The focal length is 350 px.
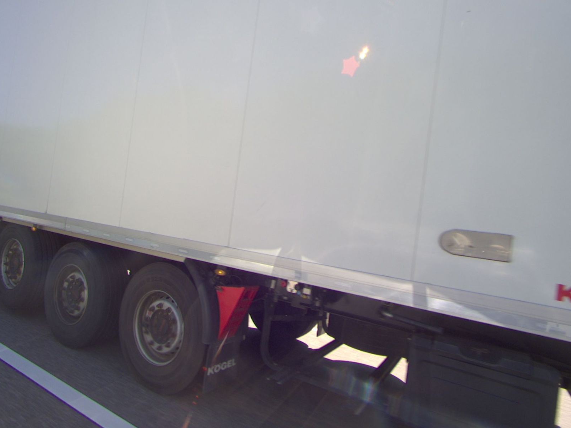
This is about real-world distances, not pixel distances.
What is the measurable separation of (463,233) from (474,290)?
0.27m

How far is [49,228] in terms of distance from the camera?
11.7 ft

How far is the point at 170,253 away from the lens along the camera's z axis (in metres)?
2.70

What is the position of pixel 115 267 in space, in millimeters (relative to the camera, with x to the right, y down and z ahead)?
(-1642, 497, 3332)

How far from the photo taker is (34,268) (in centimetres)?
386

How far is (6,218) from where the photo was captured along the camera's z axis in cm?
407

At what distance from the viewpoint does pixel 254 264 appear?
2.37 m

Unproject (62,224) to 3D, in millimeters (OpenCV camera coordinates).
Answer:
(-2250, 102, 3474)

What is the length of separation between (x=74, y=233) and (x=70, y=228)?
0.27ft

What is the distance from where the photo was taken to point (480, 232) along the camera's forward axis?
69.3 inches

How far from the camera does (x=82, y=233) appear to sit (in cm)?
328

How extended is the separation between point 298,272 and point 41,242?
131 inches

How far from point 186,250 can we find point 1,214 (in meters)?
3.07

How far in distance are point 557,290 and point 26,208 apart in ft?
15.0

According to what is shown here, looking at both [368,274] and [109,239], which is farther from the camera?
[109,239]

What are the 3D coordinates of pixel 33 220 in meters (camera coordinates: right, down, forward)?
(-2.75, 0.07, 3.75)

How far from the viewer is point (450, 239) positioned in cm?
182

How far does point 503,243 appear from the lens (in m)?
1.71

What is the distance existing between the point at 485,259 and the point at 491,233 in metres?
0.13
